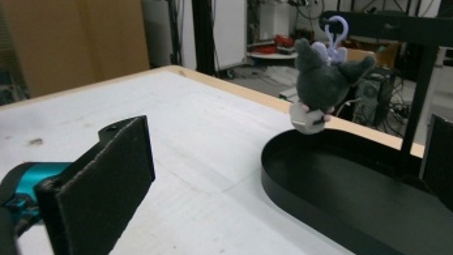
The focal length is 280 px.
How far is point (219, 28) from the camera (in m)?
2.585
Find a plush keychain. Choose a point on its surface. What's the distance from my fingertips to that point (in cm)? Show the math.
Where the fingertips would meet: pixel (278, 131), depth ≈ 11.2 cm
Plush keychain: pixel (328, 76), depth ≈ 33.5 cm
Forward = object depth - fingertip depth = 33.5 - 11.2 = 22.3 cm
Right of the fingertips ≈ 7.7 cm
Down from the fingertips ≈ -5.1 cm
Distance = √(forward² + right² + down²) = √(22.3² + 7.7² + (-5.1)²) = 24.1 cm
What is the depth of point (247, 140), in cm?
43.4
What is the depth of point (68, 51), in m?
1.740
